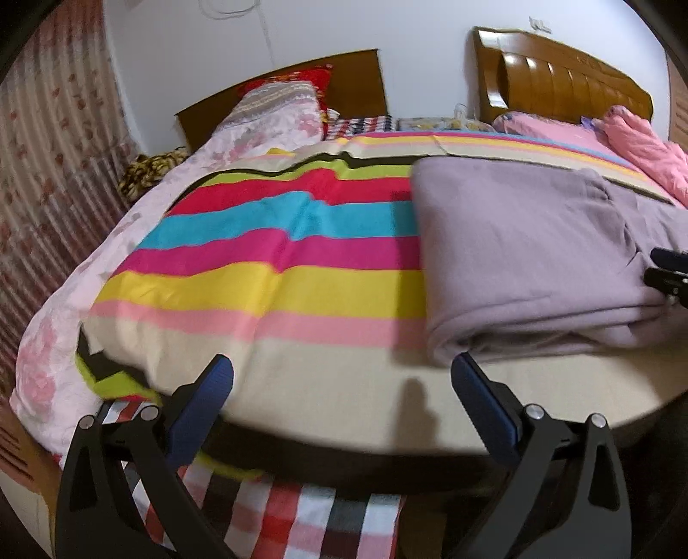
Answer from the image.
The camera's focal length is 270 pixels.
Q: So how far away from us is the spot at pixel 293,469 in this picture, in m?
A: 0.113 metres.
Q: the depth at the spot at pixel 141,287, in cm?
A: 25.1 centimetres.
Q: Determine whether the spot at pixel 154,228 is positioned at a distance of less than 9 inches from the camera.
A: No.
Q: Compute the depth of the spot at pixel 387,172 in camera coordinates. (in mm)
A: 328 millimetres.
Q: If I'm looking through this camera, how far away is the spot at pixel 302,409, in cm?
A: 13.3 centimetres.
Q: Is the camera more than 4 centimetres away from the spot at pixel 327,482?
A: Yes.
